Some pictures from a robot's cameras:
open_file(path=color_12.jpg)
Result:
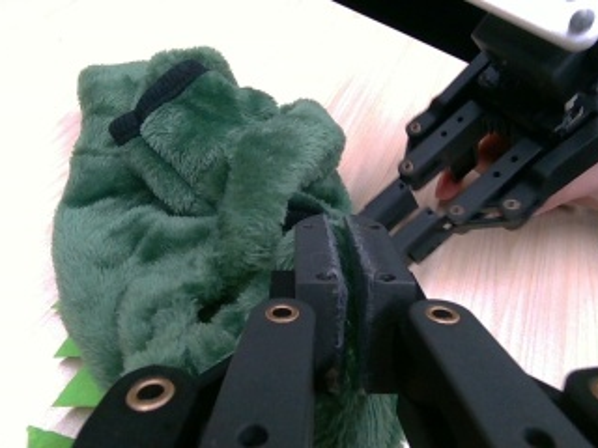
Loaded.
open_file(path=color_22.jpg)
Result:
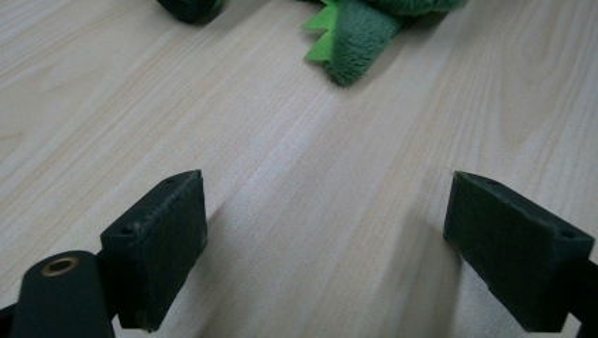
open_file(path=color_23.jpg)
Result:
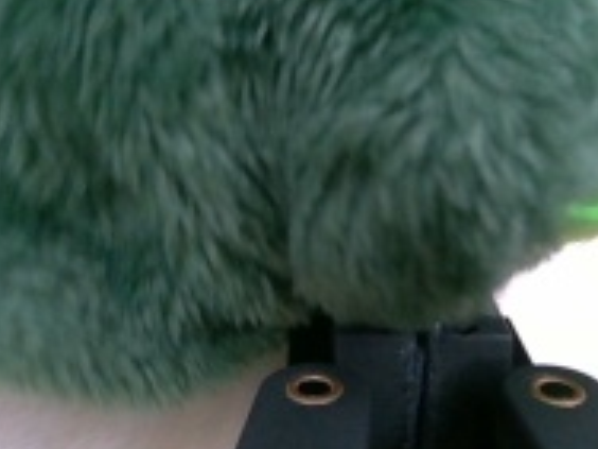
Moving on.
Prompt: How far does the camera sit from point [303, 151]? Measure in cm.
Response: The depth is 7.4 cm.

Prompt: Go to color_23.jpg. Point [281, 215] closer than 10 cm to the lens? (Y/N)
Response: Y

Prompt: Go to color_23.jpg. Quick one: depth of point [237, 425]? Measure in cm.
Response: Depth: 9.1 cm.

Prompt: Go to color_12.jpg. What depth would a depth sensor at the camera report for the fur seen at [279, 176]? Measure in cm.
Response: The fur seen at [279, 176] sits about 15.0 cm away.

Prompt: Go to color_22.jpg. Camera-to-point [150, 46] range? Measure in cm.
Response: 14.6 cm, roughly.

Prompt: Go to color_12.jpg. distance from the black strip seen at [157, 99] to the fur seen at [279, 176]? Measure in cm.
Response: They're about 7.3 cm apart.

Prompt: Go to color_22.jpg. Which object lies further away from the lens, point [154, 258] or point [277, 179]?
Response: Point [277, 179] is further away.

